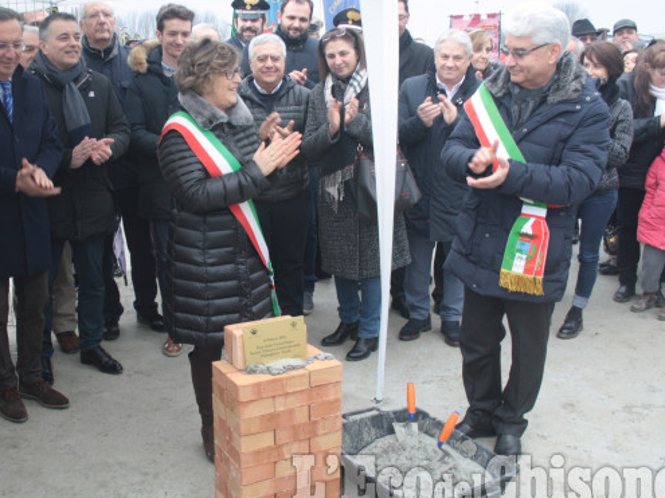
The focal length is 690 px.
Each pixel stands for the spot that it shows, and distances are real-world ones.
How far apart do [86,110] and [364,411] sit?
2412 mm

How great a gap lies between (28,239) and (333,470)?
199 cm

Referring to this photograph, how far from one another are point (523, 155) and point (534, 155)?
45mm

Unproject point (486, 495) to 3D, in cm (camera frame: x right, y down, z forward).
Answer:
(63, 101, 289)

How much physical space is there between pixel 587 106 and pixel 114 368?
3.11 meters

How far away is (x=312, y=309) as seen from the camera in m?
5.59

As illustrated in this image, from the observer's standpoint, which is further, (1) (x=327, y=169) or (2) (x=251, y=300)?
(1) (x=327, y=169)

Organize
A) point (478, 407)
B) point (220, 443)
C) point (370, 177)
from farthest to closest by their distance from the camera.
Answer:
point (370, 177) → point (478, 407) → point (220, 443)

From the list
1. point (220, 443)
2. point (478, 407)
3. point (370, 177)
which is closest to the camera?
point (220, 443)

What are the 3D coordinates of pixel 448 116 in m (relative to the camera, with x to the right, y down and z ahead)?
(0.70, -0.81, 4.24)

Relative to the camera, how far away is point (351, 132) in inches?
164

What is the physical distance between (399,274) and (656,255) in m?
2.01

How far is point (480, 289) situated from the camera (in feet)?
10.7

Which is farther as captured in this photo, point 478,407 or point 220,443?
point 478,407

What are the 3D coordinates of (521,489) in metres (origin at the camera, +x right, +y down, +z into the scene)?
(0.84, 1.07, 3.14)

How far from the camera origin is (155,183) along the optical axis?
15.2ft

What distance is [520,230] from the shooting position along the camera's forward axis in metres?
3.09

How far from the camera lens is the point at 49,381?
13.5ft

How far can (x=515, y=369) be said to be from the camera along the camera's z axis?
3357 mm

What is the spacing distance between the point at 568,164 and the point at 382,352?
1.40 meters

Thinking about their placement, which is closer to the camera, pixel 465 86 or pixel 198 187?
pixel 198 187

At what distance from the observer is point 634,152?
5.60 meters

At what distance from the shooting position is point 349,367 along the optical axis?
14.6 feet
